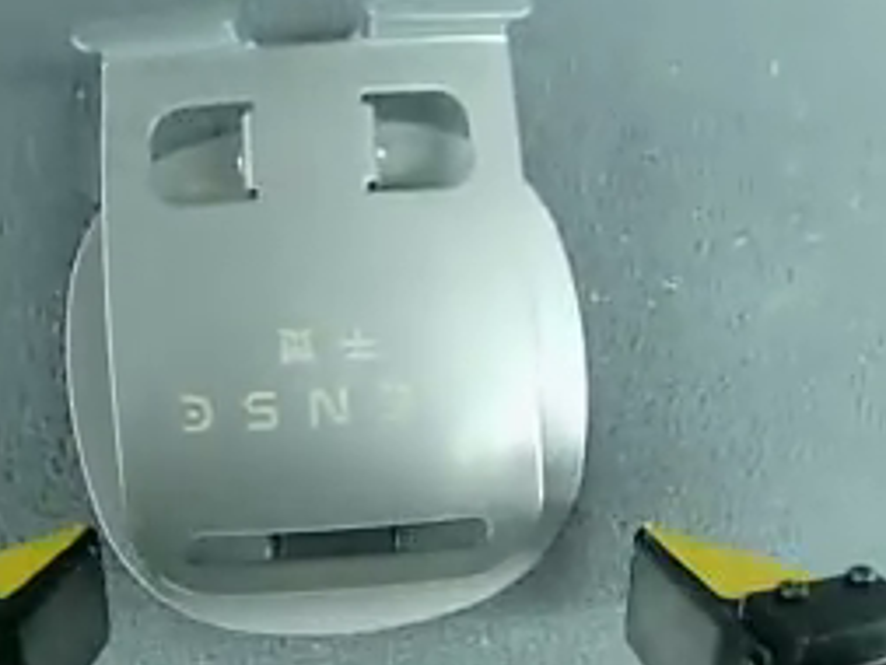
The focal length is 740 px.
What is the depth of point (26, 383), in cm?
11.7
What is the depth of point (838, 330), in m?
0.122
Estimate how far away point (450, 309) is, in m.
0.101
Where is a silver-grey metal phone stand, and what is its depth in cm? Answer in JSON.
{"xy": [327, 365], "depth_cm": 9.9}
